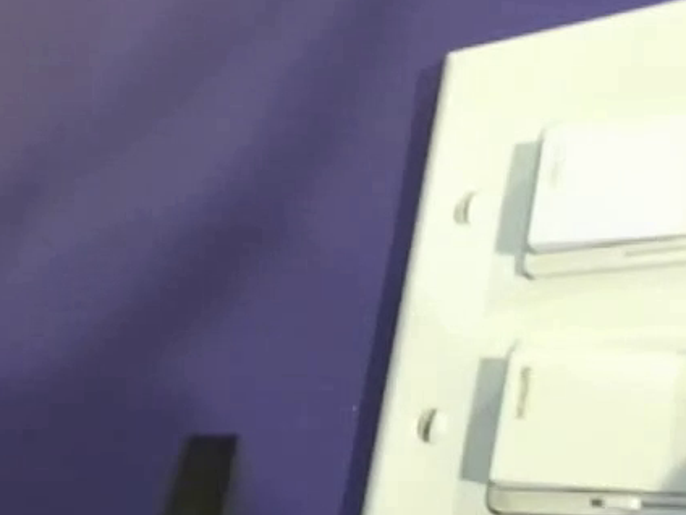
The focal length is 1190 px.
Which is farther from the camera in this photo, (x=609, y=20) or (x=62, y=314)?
(x=62, y=314)

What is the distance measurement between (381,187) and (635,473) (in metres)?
0.098

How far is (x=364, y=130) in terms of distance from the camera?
0.918ft

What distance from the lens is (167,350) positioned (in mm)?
291

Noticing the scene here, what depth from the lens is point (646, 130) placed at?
0.731 feet

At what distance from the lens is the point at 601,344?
21.1 centimetres

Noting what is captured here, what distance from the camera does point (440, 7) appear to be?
281 millimetres

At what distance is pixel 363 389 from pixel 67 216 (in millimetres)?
137

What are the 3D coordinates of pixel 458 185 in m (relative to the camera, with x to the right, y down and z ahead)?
(0.024, -0.015, 0.248)

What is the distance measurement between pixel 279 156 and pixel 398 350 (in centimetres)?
7.6

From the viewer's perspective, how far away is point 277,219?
28.5 centimetres

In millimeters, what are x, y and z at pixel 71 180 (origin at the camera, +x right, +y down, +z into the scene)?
(-80, -22, 352)

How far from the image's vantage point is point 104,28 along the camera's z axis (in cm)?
38.0

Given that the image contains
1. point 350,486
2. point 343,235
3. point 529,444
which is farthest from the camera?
point 343,235

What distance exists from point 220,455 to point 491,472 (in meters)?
0.079

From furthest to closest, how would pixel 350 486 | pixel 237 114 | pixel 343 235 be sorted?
pixel 237 114 → pixel 343 235 → pixel 350 486

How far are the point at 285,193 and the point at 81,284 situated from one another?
0.074 meters

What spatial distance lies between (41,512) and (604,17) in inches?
7.04

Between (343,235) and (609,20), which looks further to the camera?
(343,235)

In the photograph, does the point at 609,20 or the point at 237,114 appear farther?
the point at 237,114

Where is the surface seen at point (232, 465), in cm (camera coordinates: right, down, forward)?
(-1.3, 2.5, 14.1)

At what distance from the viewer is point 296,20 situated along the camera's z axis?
0.315 metres

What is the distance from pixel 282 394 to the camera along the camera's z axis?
10.23 inches
